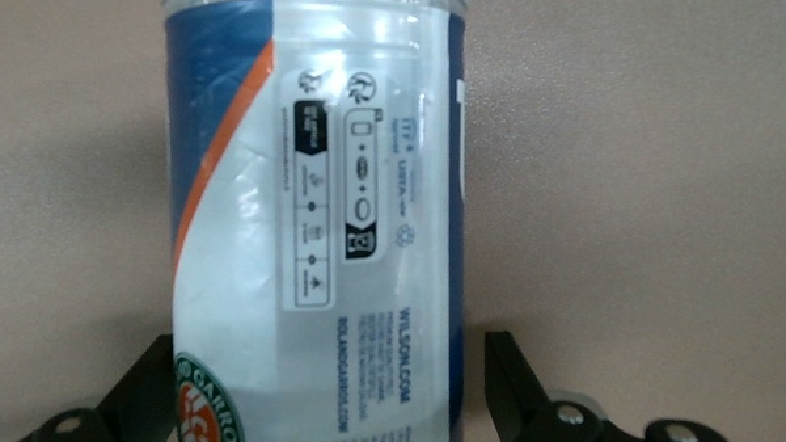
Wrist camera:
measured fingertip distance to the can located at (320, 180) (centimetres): 8
